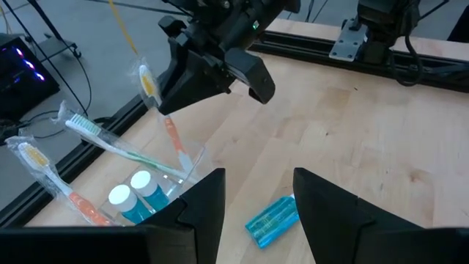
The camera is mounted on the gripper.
Looking down the gripper's axis, how far ahead of the tips is the blue-bristled toothbrush @ column 78, row 124 in cm? Reply in plain English.
Answer: About 12.6 cm.
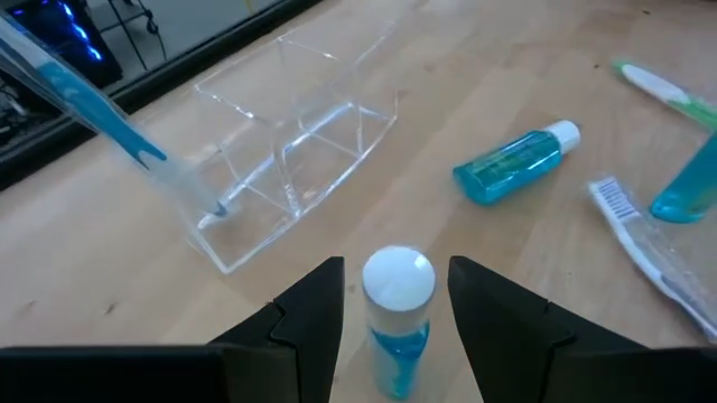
Looking down the gripper's axis, how far ahead of the tips is the teal bottle @ column 506, row 168 in cm? Reply in plain English.
Answer: About 12.8 cm.
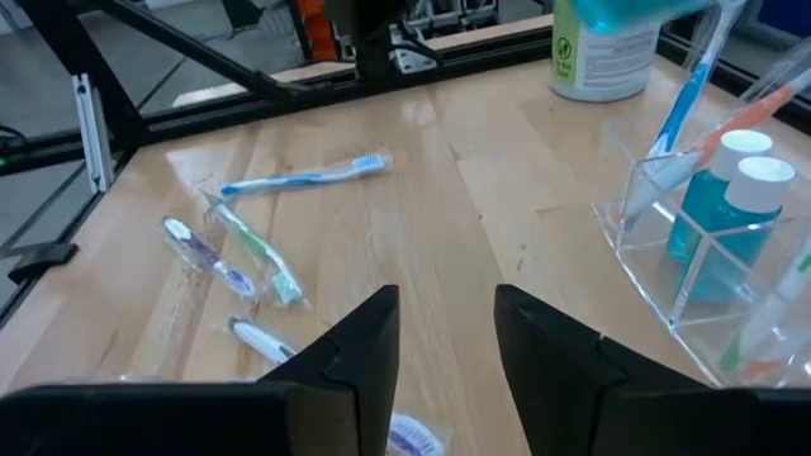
Looking down the gripper's axis, how far ahead of the tips is the blue bottle @ column 744, row 143 in cm? Reply in plain English.
Answer: About 12.2 cm.
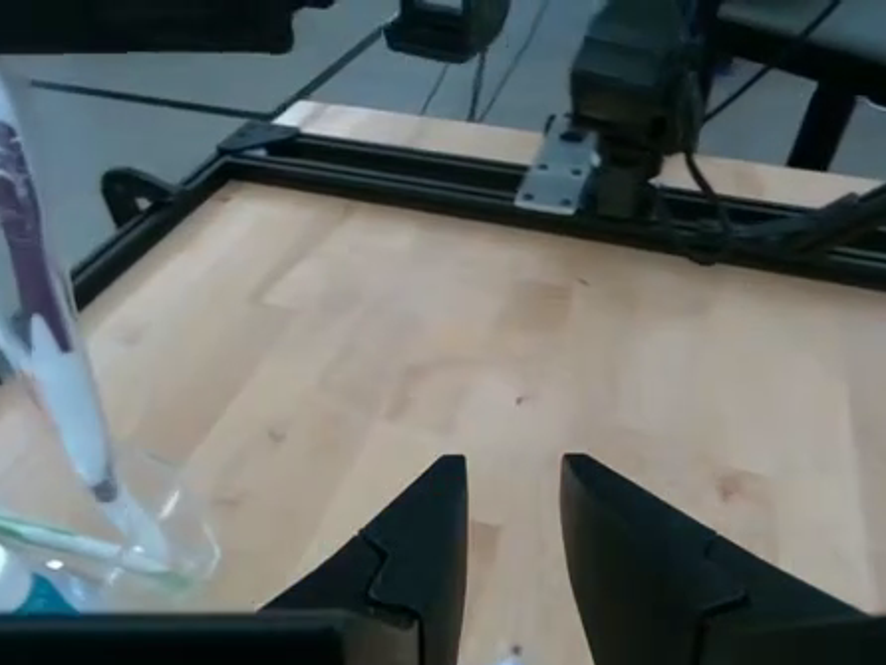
Looking down the gripper's axis, how far ahead of the tips is the toothbrush @ column 58, row 366 in cm? Reply in plain English.
Answer: About 6.9 cm.
